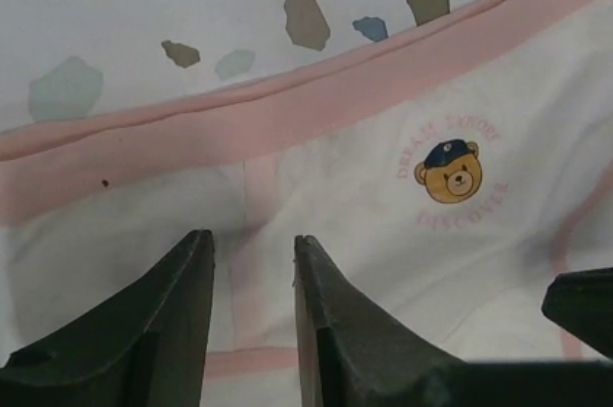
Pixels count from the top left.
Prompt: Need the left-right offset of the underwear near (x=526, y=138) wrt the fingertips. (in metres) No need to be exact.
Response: right 0.09 m

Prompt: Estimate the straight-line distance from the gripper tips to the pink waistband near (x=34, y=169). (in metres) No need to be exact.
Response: 0.06 m

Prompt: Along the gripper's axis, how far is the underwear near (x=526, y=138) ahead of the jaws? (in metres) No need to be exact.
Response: 0.05 m

